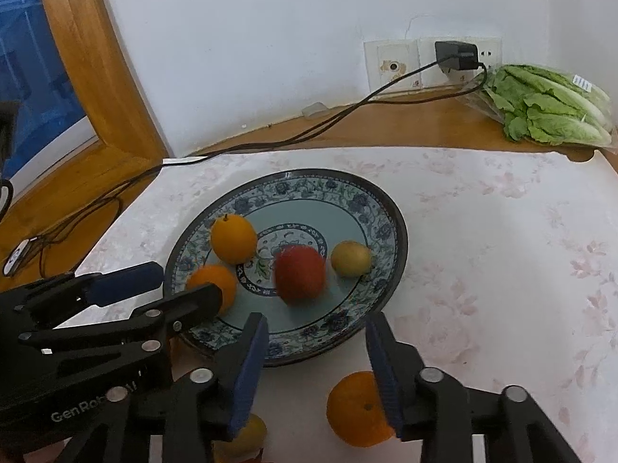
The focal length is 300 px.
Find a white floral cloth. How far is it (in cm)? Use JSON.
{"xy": [538, 280], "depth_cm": 15.1}
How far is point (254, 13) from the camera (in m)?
0.294
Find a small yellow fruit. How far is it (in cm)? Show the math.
Pixel: (351, 257)
Opposite edges: (331, 259), (371, 259)
Apparent size = 371 - 331 = 40 px
Actual size ≈ 2.4 cm
Depth = focal length × actual size / apparent size = 300 × 2.4 / 40 = 18.0 cm
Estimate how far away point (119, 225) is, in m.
0.298
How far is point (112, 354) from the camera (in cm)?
7.6
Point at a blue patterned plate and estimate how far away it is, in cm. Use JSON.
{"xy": [319, 210], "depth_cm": 23.2}
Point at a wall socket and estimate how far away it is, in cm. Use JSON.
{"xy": [490, 47], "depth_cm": 35.7}
